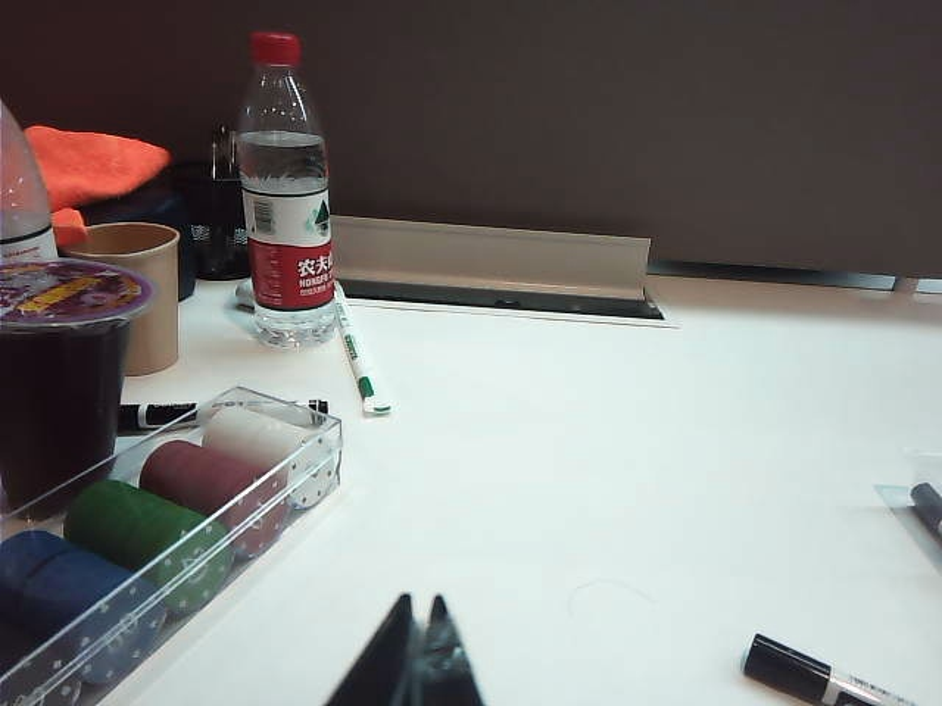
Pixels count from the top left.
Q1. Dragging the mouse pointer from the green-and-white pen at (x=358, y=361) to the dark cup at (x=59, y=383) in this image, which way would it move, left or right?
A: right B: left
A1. B

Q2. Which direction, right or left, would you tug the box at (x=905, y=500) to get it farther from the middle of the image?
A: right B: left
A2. A

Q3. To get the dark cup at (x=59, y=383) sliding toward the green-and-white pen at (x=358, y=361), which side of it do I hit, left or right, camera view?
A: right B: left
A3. B

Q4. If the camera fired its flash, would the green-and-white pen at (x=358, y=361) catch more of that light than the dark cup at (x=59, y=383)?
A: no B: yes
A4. A

